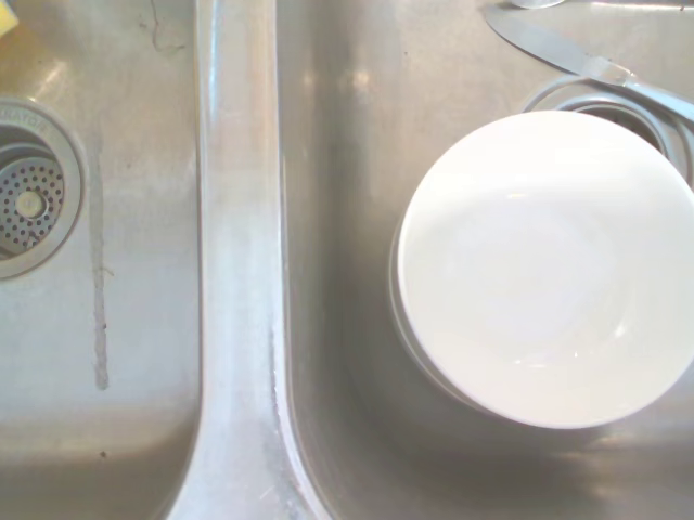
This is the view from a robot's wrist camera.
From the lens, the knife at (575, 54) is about 41.9 cm away.
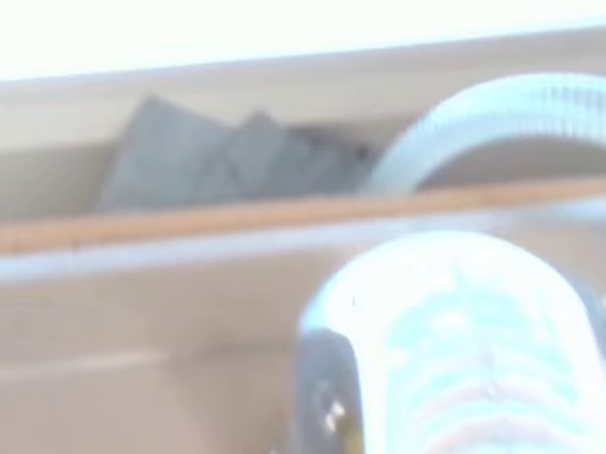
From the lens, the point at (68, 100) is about 41.5 cm away.
